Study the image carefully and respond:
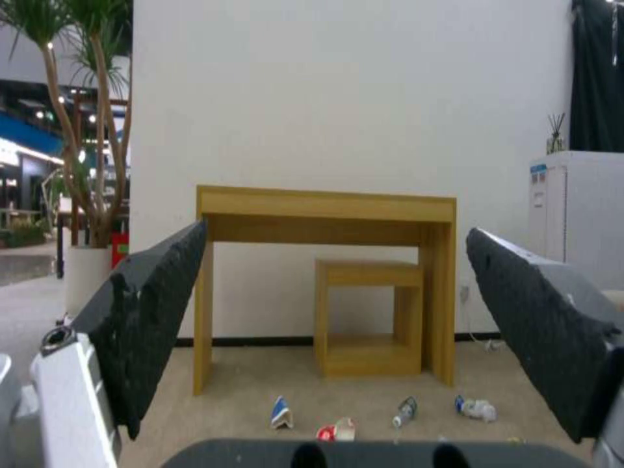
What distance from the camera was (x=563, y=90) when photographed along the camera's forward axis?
8.301ft

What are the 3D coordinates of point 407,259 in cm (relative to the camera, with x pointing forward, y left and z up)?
(236.1, -71.9, -12.9)

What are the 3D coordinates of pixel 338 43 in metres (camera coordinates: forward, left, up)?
(2.226, -0.193, 1.023)

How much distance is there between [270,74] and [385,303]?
1463 millimetres

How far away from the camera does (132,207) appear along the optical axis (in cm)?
199.9

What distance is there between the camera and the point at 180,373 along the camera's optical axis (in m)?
1.71

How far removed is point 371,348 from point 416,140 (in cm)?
119.1

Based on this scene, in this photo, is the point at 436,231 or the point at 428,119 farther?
the point at 428,119

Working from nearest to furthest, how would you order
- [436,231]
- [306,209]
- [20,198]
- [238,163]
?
[306,209] → [436,231] → [238,163] → [20,198]

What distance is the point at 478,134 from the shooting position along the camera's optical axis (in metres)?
2.41

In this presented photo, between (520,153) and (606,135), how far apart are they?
744 mm

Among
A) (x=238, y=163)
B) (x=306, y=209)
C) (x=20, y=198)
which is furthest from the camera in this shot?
(x=20, y=198)

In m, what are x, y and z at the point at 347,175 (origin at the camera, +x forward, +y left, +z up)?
(2.248, -0.254, 0.324)

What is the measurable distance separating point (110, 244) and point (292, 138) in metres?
1.41

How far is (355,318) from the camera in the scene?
2.27m

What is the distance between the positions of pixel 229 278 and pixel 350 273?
2.832ft

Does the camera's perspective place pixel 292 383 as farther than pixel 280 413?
Yes

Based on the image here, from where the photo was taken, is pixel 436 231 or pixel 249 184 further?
pixel 249 184

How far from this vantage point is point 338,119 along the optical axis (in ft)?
7.33

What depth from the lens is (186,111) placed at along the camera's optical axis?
2.07 meters

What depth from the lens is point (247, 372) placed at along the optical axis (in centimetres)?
178.6

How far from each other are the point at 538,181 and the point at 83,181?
122.81 inches

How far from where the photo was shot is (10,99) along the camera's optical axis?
4.74 meters
